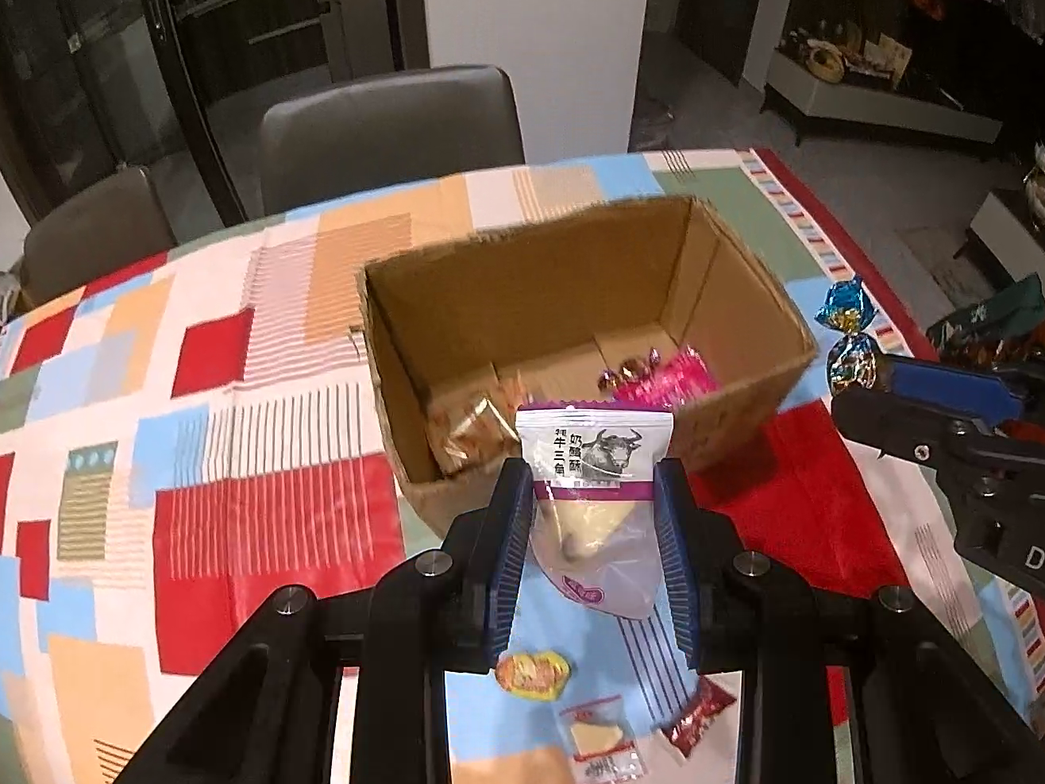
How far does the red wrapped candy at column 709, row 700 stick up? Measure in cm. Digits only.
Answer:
1.8
